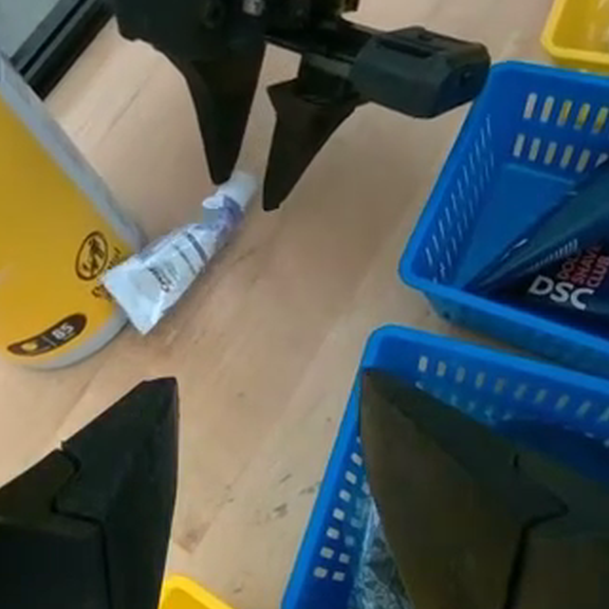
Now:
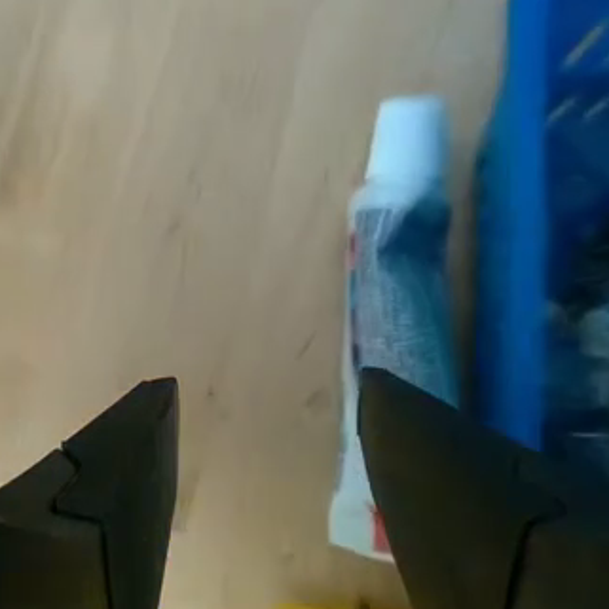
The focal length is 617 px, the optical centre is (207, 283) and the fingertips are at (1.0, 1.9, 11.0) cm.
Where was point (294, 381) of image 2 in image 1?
[275, 494]
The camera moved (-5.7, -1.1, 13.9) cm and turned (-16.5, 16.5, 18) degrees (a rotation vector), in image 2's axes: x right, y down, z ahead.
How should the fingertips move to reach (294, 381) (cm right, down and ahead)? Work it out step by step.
In image 1: (275, 494)
Lens distortion: small
Without the rotation = (275, 494) rotated by (16.5, -16.5, -18) degrees = (131, 308)
Shift in x = 131 - 294 = -163 px
Pixels from centre = 131 - 207 = -76 px
Depth = (focal length * move right - pixels from centre * move ahead) / shift = (617 * (-5.7) - (-76) * 13.9) / (-163) = (-3516.9 - (-1056.4)) / (-163) = -2460.5 / (-163) = 15.1 cm
Right of the camera = (x - centre x) * depth / focal length = (294 - 207) * 15.1 / 617 = 2.1 cm
Down from the camera = (y - centre y) * depth / focal length = (381 - 283) * 15.1 / 617 = 2.4 cm
From the fingertips = (right, down, depth) - fingertips = (2.1, 2.4, 15.1) - (1.0, 1.9, 11.0) = (1.1, 0.5, 4.1) cm
Is that point where the fingertips would close? no
